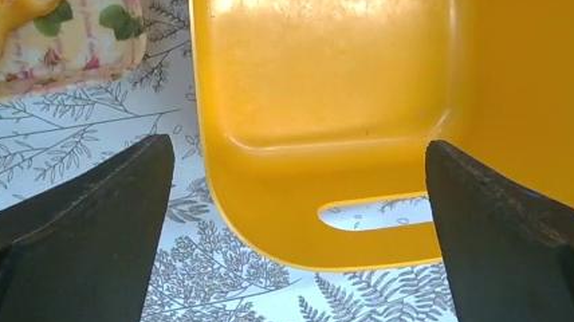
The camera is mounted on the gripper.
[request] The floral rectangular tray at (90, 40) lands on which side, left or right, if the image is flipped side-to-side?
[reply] right
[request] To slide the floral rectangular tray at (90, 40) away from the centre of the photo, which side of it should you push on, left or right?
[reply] right
